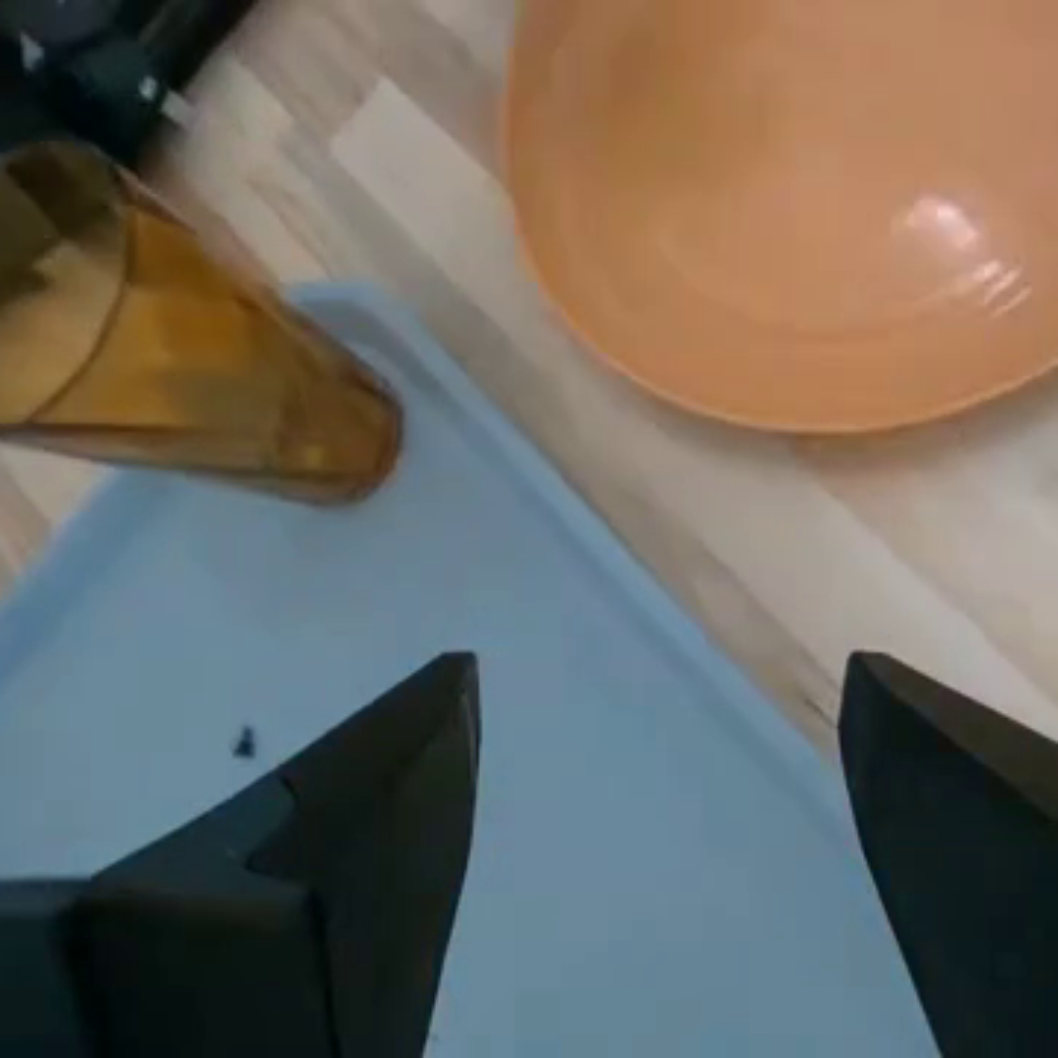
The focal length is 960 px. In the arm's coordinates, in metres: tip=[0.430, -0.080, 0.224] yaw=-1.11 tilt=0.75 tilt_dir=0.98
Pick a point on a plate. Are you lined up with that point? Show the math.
Plate: at (859, 195)
Spot straight below the gripper: (891, 764)
Gap right in the picture ~ 0.007 m (as if seen from straight overhead; perspective puts the point's pixel left of the landing spot)
Gap up in the picture ~ 0.203 m
Picture right, in the arm's axes = (cos(yaw), sin(yaw)) = (cos(-1.11), sin(-1.11)) = (0.445, -0.896)
Picture up, in the arm's axes = (-sin(yaw), cos(yaw)) = (0.896, 0.445)
Move = gap right * picture right + gap up * picture up = 0.007 * (0.445, -0.896) + 0.203 * (0.896, 0.445) = (0.185, 0.084) m
Goal = tip + move = (0.430, -0.080) + (0.185, 0.084) = (0.615, 0.004) m
Length of the move = sqrt(0.185**2 + 0.084**2) = 0.203 m
Lined up (within 0.02 m)? 0.203 >= 0.02, so no
